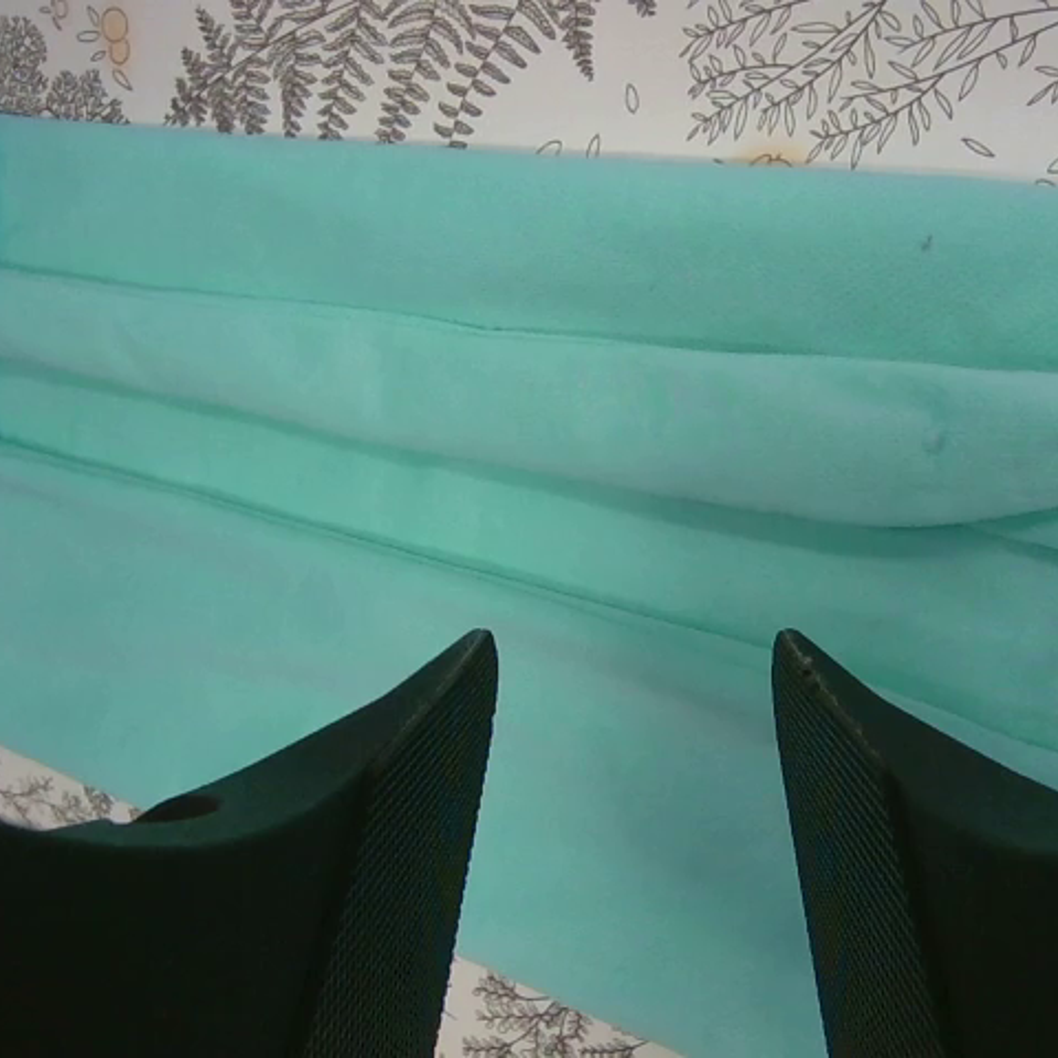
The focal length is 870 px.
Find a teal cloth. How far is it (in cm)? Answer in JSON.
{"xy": [294, 413], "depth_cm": 24.3}
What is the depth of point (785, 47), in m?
0.18
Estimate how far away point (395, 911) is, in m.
0.09
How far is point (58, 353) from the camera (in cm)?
27.1
